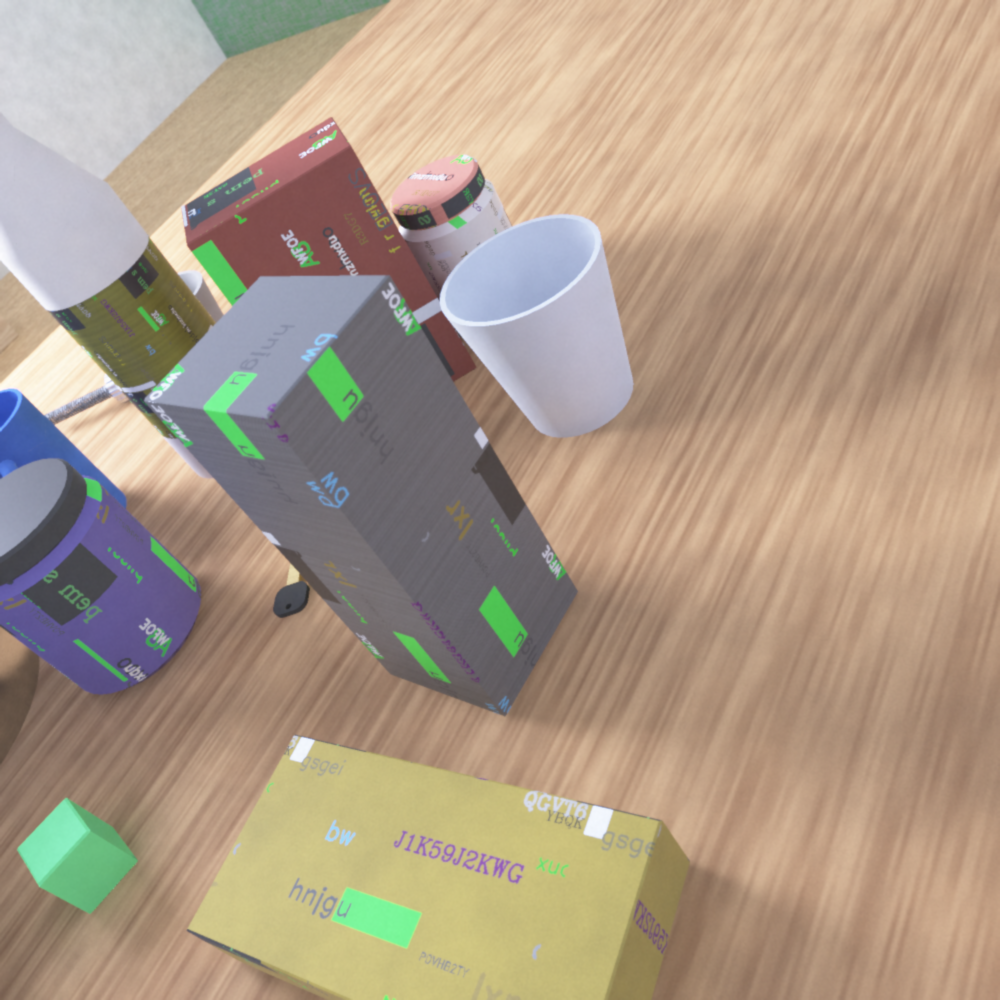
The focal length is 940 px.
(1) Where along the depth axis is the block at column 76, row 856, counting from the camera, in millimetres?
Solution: 425
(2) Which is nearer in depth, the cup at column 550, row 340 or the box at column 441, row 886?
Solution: box
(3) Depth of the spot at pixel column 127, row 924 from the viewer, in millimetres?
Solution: 427
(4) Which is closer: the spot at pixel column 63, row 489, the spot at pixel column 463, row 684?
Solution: spot at pixel column 463, row 684
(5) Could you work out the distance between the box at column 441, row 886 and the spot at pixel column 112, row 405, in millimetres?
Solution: 600
